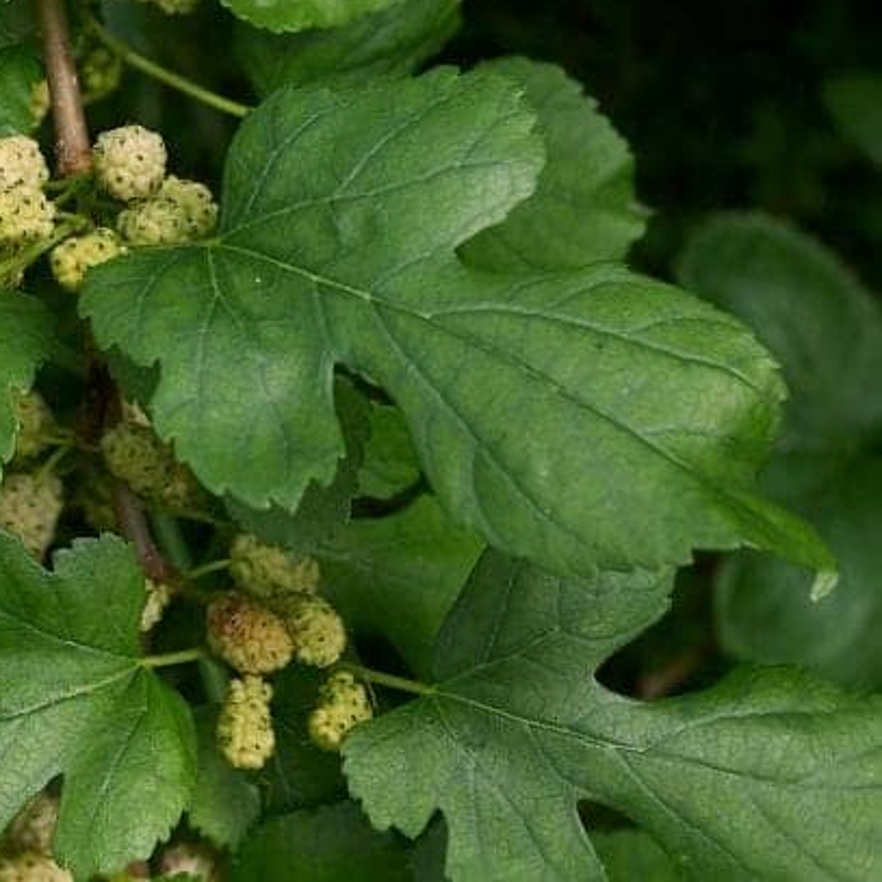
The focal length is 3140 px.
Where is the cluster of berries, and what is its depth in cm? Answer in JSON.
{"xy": [31, 211], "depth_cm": 44.7}
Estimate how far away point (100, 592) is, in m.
0.445
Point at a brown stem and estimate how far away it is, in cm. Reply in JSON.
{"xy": [59, 61], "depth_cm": 47.2}
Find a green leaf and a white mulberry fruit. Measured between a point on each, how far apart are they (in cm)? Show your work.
Green leaf: pixel (447, 336), depth: about 41.8 cm
White mulberry fruit: pixel (5, 191), depth: about 44.6 cm
Gap in the image plane: about 6.3 cm
Depth gap = 44.6 - 41.8 = 2.8 cm
Straight-line distance = sqrt(gap in the image plane^2 + depth gap^2) = sqrt(6.3^2 + 2.8^2) = 6.9 cm
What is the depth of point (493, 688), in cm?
44.9
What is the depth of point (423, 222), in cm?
42.7
